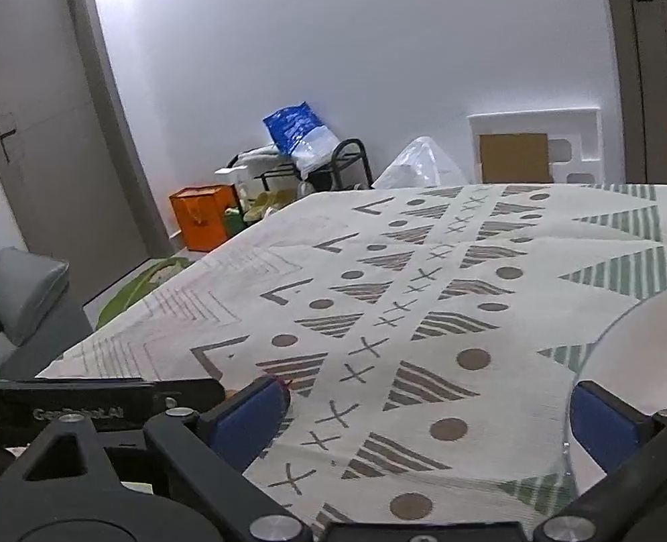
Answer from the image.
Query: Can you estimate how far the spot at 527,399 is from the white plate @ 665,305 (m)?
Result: 0.082 m.
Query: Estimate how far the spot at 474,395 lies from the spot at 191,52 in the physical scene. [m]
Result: 2.483 m.
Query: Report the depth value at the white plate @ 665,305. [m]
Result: 0.199 m.
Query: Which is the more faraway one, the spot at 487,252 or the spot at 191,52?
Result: The spot at 191,52.
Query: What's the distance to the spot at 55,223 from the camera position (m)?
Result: 2.411 m.
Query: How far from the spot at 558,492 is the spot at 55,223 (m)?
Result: 2.777 m.
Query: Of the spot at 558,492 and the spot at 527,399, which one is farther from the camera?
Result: The spot at 527,399.
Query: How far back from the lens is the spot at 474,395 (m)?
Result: 0.241 m.
